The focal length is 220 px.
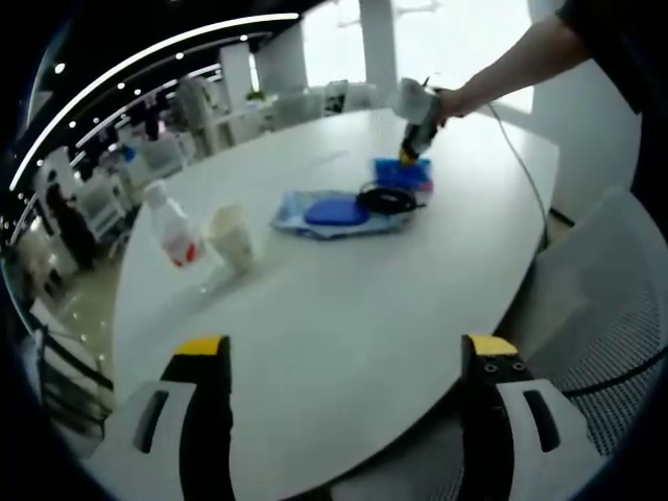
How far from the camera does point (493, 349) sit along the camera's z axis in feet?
0.263

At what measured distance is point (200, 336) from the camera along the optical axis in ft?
0.757

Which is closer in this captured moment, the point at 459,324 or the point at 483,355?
the point at 483,355

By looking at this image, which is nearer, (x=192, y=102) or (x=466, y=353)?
(x=466, y=353)

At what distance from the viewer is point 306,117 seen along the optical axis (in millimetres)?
1735

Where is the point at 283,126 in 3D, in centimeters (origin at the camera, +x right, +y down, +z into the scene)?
(-52.8, -105.8, 172.0)

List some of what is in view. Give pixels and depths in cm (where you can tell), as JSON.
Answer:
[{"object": "paper cup", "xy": [232, 238], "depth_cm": 26.3}, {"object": "mesh office chair", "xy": [605, 304]}, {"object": "blue package", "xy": [334, 212], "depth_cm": 37.8}, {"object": "plastic bottle", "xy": [172, 225], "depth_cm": 21.0}]

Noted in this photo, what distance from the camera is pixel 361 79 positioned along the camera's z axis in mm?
2743

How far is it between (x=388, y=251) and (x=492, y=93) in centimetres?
32.0

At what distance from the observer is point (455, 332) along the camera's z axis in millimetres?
214

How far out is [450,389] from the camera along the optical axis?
0.168 metres

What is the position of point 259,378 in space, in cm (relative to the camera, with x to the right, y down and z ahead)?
(-8.9, 14.2, 19.5)

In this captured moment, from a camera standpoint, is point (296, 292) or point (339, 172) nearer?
point (296, 292)

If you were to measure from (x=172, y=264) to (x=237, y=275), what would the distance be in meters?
0.174

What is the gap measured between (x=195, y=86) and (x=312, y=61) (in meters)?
2.633

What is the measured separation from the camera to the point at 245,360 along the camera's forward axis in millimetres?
210

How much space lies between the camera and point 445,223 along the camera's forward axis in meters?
0.354

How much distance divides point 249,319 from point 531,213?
1.879ft
